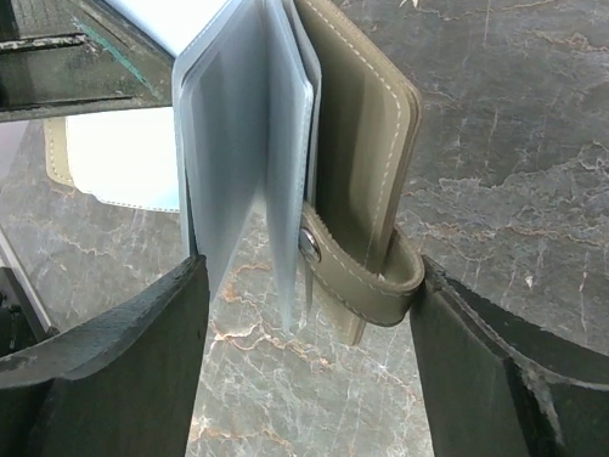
Q1. Is the camera closer to pixel (298, 193) than to pixel (554, 54)?
(1) No
(2) Yes
A1. (2)

Q2. Estimate the distance from the camera to pixel (71, 29).
(1) 16.9 cm
(2) 7.9 cm
A2. (1)

Q3. camera to pixel (450, 123) distance pls
(1) 24.3 cm
(2) 6.6 cm
(3) 15.8 cm
(4) 10.2 cm
A3. (1)

Q4. how far away is pixel (441, 343) from the camera in this shot
(1) 5.3 cm
(2) 2.6 cm
(3) 11.1 cm
(4) 1.2 cm
A4. (3)

Q5. How far is pixel (204, 390) away from pixel (71, 29)?
(1) 2.2 cm
(2) 22.2 cm
(3) 10.3 cm
(4) 4.7 cm
A5. (2)

Q6. whats closer to the camera pixel (204, 390) or pixel (525, 371)
(1) pixel (525, 371)
(2) pixel (204, 390)
A6. (1)

